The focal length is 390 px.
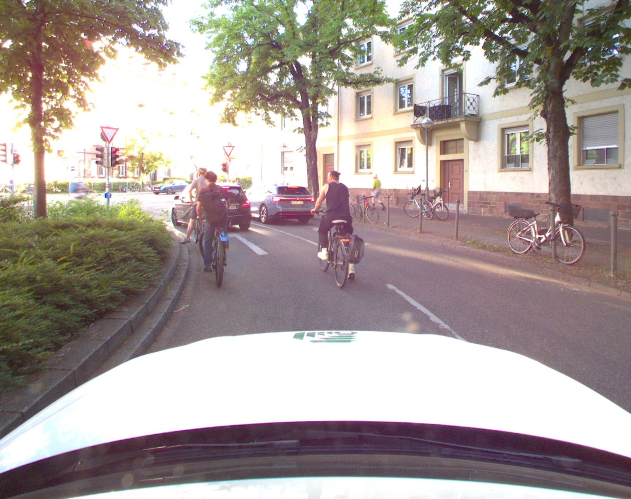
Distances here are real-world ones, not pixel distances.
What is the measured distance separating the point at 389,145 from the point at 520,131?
722 centimetres

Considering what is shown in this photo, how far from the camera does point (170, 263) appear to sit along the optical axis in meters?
6.51

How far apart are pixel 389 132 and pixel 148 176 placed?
44199 millimetres

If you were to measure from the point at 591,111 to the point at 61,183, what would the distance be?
4396 centimetres

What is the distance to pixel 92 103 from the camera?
10053 mm

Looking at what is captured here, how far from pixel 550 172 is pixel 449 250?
3.07 meters

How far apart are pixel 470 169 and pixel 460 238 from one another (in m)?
7.16

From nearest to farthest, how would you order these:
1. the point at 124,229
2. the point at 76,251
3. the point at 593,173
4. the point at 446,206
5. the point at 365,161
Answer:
the point at 76,251 → the point at 124,229 → the point at 593,173 → the point at 446,206 → the point at 365,161

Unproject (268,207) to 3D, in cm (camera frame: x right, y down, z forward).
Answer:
(-168, -154, 1423)

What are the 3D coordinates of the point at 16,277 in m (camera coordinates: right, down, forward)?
(-2.64, 0.22, 3.60)

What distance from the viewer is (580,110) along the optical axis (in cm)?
1159

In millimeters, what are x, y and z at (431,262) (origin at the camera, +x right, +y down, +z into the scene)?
(2236, 215, 7676)

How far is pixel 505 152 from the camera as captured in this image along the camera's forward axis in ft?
48.0

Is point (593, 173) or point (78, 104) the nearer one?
point (78, 104)

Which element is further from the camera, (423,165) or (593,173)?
(423,165)

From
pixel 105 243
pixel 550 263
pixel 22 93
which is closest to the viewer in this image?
pixel 105 243

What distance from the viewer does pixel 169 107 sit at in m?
56.0

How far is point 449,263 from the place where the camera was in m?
7.66

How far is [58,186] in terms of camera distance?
38.7 metres

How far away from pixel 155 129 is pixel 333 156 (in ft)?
101

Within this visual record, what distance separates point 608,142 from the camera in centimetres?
1115

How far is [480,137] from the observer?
15400 mm

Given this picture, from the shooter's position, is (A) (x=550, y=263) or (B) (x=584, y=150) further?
(B) (x=584, y=150)
